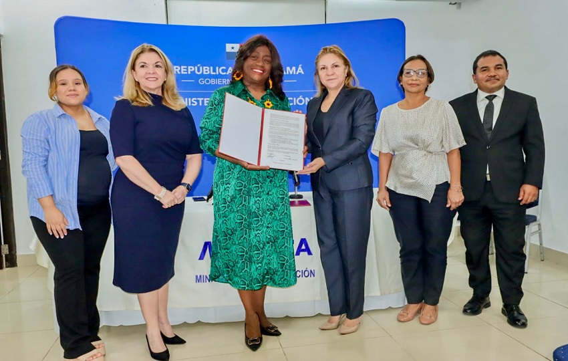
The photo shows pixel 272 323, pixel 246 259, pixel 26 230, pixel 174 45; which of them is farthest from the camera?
pixel 26 230

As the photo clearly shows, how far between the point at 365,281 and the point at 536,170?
125 cm

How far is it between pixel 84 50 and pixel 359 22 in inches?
96.7

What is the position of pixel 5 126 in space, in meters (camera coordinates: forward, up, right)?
(4.28, 0.55, -2.86)

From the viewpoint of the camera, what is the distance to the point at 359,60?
393cm

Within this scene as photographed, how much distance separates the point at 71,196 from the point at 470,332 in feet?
7.81

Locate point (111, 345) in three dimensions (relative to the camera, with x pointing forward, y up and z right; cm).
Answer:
(250, -99, -104)

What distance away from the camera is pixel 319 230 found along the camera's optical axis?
8.27 feet

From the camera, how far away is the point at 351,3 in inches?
198

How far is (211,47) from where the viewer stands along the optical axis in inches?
149

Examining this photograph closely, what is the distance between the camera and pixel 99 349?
89.9 inches

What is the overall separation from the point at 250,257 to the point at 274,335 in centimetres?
63

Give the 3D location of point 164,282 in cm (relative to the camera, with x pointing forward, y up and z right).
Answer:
(220, -54, -63)

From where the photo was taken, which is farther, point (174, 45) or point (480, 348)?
point (174, 45)

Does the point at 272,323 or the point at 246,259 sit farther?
the point at 272,323

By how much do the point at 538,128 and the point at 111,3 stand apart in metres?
4.21

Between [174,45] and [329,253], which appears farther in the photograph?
[174,45]

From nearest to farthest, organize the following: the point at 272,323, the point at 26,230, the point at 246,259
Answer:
the point at 246,259
the point at 272,323
the point at 26,230

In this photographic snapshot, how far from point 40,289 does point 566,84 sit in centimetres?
517

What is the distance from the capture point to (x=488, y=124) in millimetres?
2559

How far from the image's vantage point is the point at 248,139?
214 cm

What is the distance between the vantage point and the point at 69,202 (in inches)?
79.7

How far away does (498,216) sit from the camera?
2.59 metres
